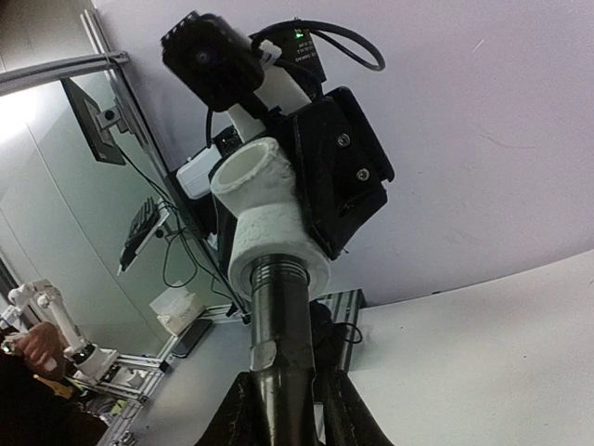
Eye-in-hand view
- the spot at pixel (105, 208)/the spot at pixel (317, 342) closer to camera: The spot at pixel (317, 342)
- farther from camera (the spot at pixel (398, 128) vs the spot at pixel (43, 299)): The spot at pixel (43, 299)
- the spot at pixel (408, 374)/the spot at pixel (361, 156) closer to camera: The spot at pixel (361, 156)
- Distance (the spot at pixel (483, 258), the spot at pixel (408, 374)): 28.9 cm
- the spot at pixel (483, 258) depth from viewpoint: 58.3 cm
